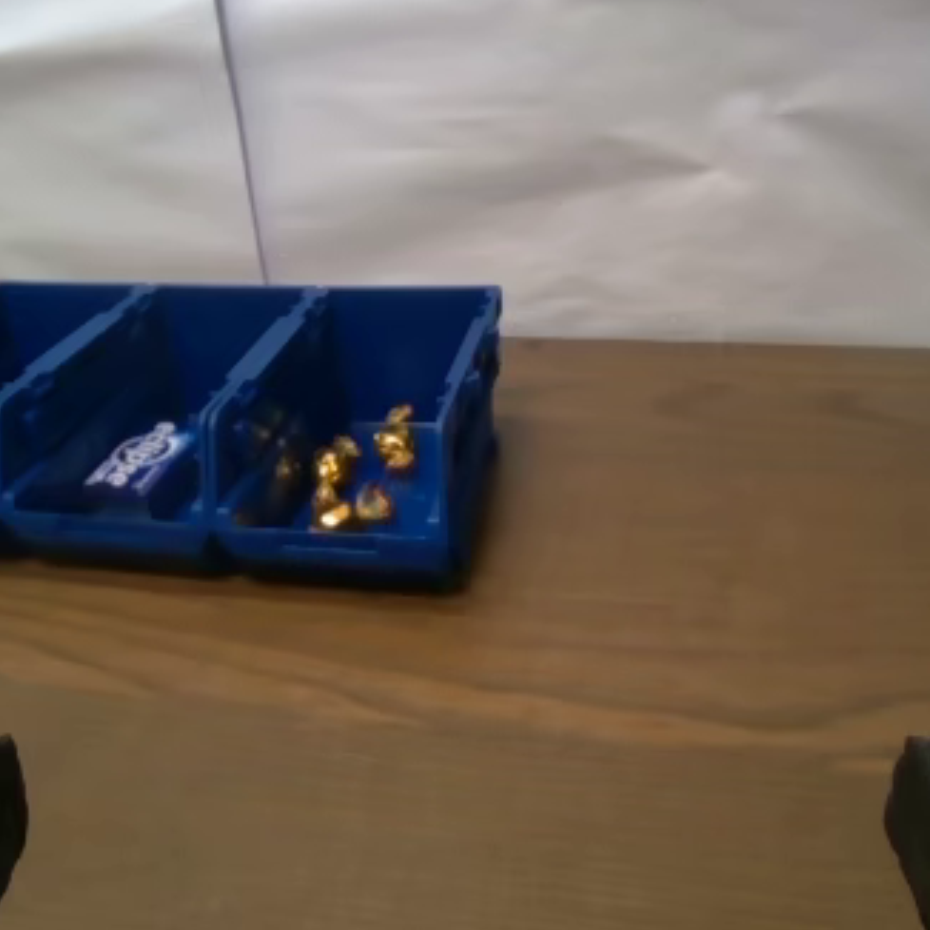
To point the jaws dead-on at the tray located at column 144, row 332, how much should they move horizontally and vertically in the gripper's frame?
0.175 meters to the left, 0.101 meters down

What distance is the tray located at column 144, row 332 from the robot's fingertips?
0.433 meters

